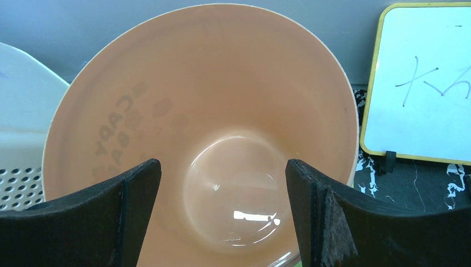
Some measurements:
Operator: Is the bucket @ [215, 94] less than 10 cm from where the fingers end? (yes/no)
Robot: No
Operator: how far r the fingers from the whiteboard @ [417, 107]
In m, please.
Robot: 0.337 m from the fingertips.
